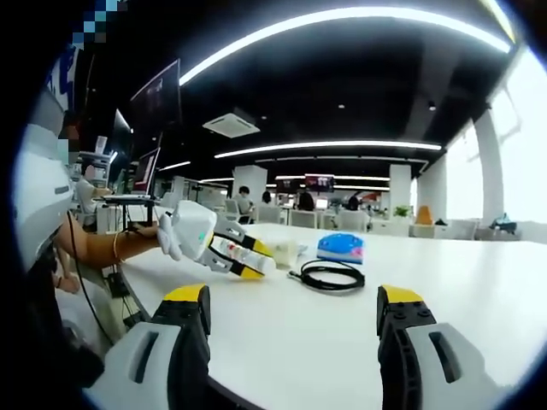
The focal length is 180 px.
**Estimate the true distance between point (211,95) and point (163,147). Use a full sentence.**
Taking depth into account, point (211,95) and point (163,147) are 283cm apart.

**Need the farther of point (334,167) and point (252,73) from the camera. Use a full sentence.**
Checking point (334,167) against point (252,73), the farther from the camera turns out to be point (334,167).

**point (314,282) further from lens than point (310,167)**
Nope.

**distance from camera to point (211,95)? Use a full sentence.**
Measured from the camera, point (211,95) is 278cm away.

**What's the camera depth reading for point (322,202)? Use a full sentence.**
Judging by eye, point (322,202) is 435cm from the camera.

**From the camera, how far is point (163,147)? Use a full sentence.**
The camera sees point (163,147) at a depth of 435cm.

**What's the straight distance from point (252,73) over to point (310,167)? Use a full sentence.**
The distance from point (252,73) to point (310,167) is 367cm.

